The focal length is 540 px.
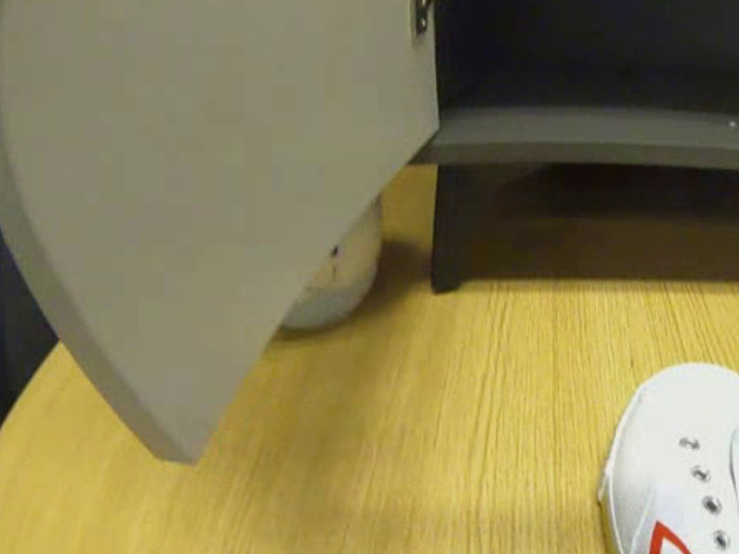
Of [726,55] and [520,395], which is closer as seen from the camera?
[520,395]

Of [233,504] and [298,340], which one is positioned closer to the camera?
[233,504]

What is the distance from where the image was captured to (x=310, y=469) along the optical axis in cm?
28.3

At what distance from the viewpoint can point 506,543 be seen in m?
0.211

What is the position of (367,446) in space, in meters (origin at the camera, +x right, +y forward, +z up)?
(-0.006, 0.286, -0.104)

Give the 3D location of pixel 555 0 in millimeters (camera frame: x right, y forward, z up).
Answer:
(143, 440, 312)

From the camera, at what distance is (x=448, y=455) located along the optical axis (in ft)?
0.870

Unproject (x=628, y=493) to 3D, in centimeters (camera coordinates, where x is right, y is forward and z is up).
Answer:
(10.2, 18.5, -10.3)

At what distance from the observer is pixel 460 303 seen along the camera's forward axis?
14.67 inches

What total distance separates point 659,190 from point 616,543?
40.3 centimetres

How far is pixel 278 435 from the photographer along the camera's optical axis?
31.4 cm

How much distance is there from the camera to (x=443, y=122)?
0.341m

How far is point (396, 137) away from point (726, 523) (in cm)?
25.9

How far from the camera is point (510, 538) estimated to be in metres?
0.213

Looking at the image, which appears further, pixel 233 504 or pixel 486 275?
pixel 486 275

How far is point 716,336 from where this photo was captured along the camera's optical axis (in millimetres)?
278

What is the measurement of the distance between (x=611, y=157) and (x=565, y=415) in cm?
16.7

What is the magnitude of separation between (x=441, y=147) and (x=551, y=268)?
0.466ft

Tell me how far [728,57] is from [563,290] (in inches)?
12.93

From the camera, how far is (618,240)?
39.2 centimetres

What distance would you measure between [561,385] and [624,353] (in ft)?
0.155
